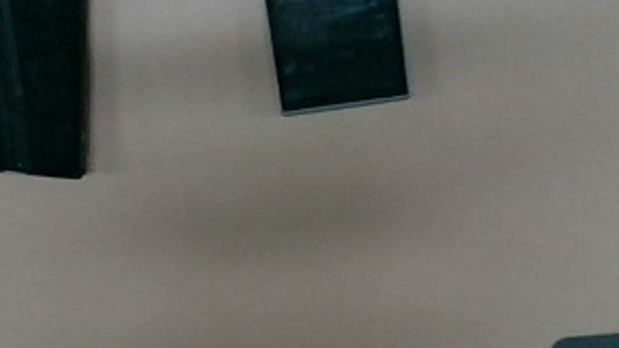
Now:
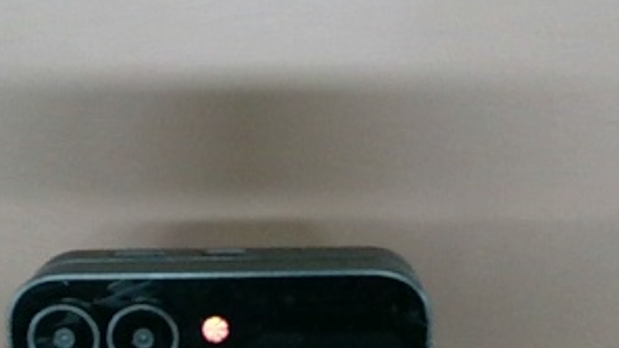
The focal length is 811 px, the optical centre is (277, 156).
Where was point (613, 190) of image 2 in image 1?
out of view
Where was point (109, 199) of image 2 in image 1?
out of view
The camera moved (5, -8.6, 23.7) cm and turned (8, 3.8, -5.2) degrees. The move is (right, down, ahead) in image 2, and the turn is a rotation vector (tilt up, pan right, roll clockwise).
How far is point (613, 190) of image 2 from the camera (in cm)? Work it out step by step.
Same point in image 1: out of view, so can't triangulate
Depth by eye ~ 20.1 cm
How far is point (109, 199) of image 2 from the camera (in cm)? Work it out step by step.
Same point in image 1: out of view, so can't triangulate
Depth by eye ~ 19.9 cm
